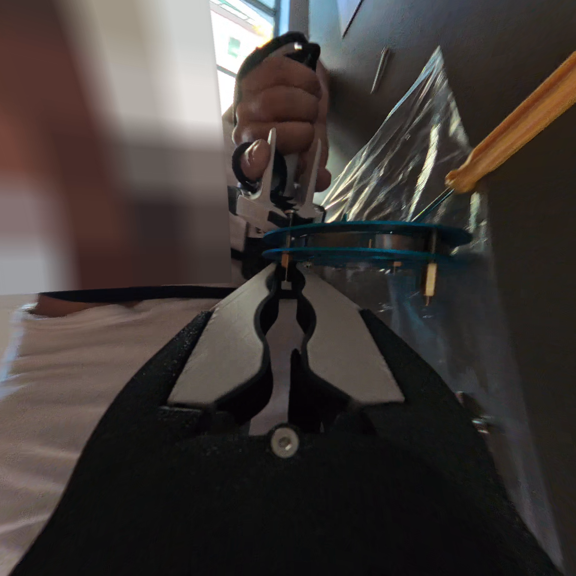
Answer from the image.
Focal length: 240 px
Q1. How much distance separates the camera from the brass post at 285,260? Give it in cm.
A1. ~13.4 cm

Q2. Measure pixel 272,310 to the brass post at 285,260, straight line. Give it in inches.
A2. ~1.5 in

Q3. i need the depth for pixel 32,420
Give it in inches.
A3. ~8.7 in

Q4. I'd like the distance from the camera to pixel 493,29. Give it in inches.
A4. ~6.0 in

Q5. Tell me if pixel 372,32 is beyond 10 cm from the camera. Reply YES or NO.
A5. YES

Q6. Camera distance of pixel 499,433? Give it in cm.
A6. ~12.4 cm

